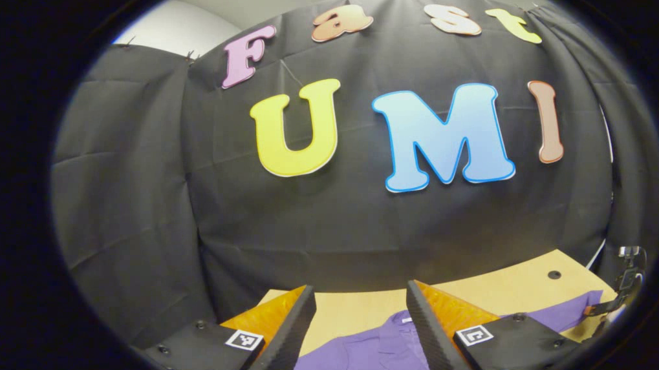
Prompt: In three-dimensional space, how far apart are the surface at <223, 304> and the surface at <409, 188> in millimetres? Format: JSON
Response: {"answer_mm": 1219}

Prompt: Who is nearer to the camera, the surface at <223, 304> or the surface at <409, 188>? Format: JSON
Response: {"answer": "surface at <409, 188>"}

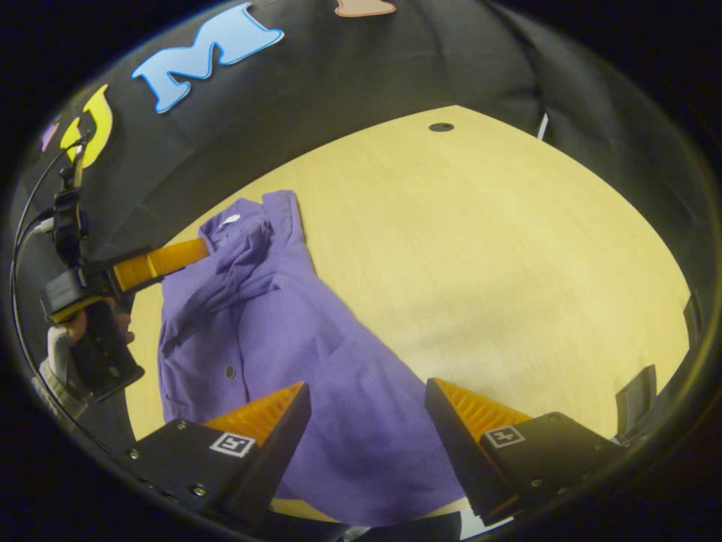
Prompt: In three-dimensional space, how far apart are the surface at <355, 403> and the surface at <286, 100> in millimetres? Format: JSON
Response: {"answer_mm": 634}

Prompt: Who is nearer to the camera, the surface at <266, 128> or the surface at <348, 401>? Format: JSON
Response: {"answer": "surface at <348, 401>"}

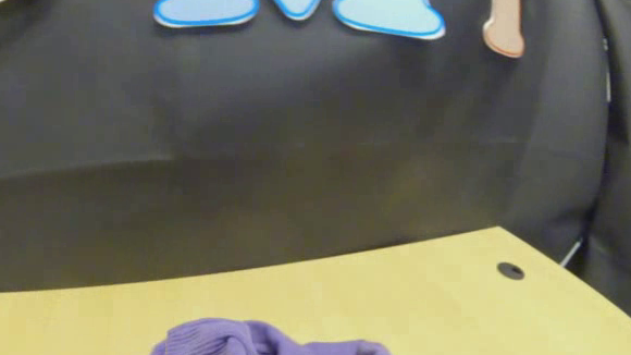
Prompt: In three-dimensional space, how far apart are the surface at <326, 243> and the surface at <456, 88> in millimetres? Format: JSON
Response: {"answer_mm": 350}

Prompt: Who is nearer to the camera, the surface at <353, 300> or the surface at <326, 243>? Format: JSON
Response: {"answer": "surface at <353, 300>"}

